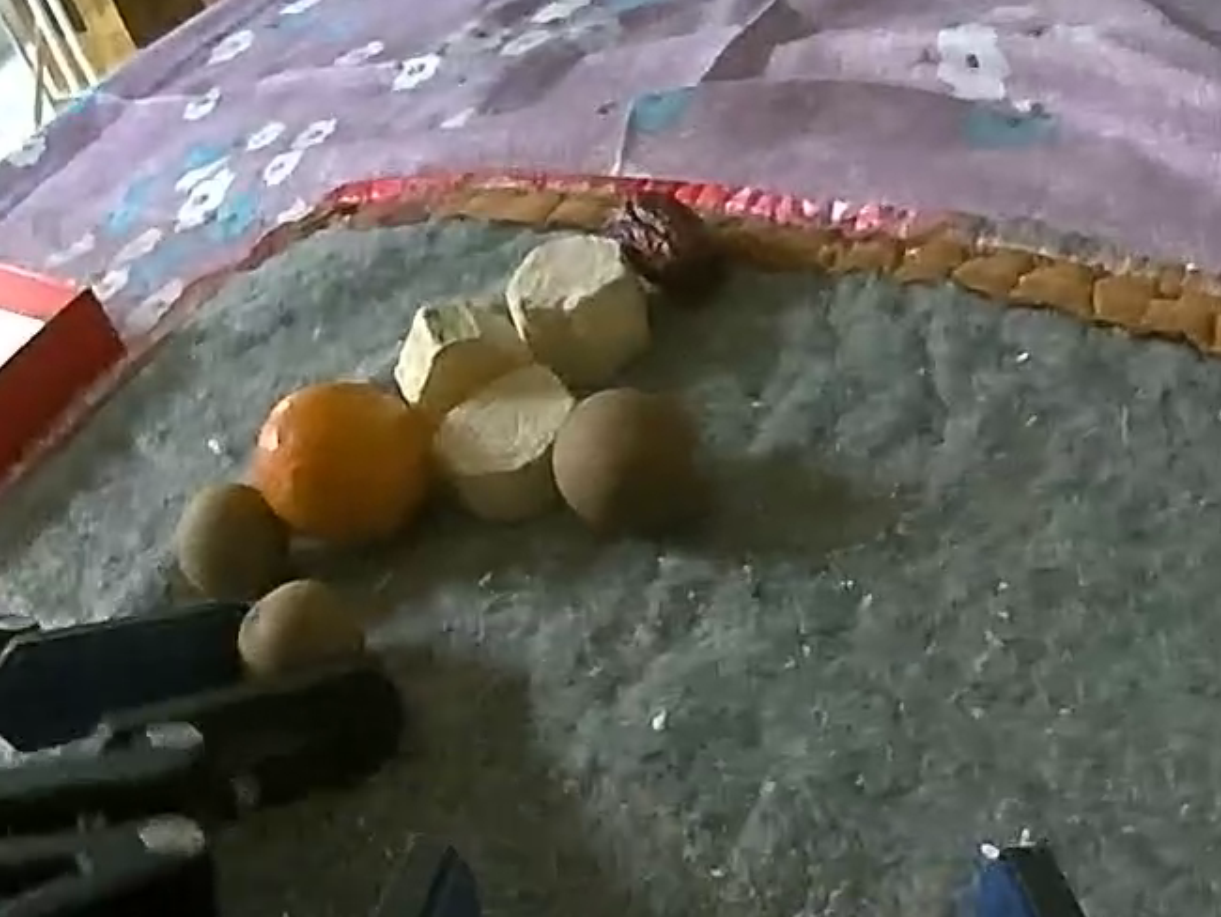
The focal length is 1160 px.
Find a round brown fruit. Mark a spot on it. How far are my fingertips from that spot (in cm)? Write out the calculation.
Where the fingertips would meet: pixel (721, 904), depth ~ 12.9 cm
Round brown fruit: pixel (630, 448), depth ~ 18.6 cm
Ahead = object depth - fingertip depth = 18.6 - 12.9 = 5.7 cm
Right of the fingertips ~ -1.4 cm
Down from the fingertips ~ -5.9 cm
Total distance = sqrt(ahead**2 + right**2 + down**2) = sqrt(5.7**2 + (-1.4)**2 + (-5.9)**2) = 8.3 cm
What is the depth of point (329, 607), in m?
0.18
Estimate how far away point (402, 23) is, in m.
0.44
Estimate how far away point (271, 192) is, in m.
0.34
